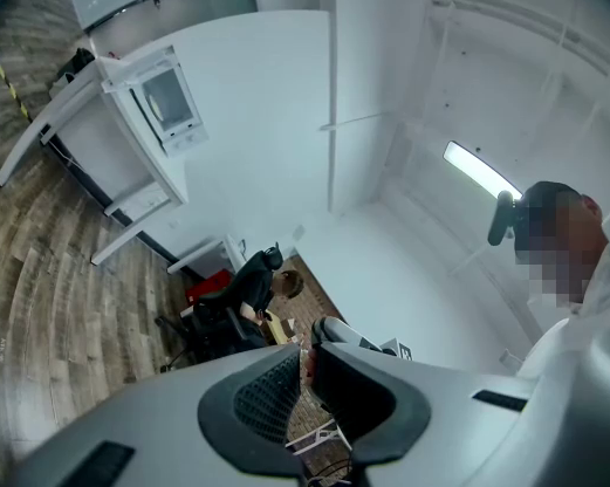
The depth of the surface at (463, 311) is 192.6 cm.
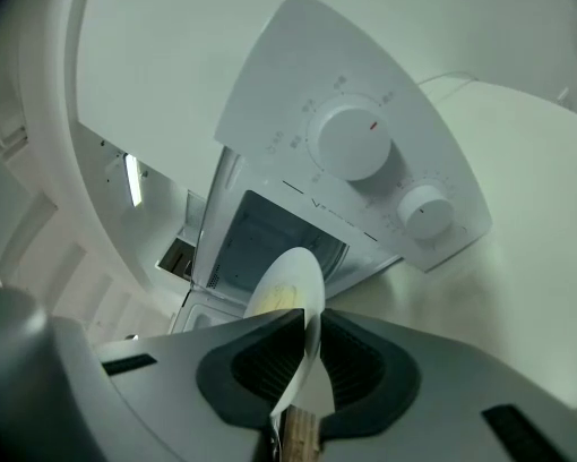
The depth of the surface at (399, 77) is 5.7 cm.
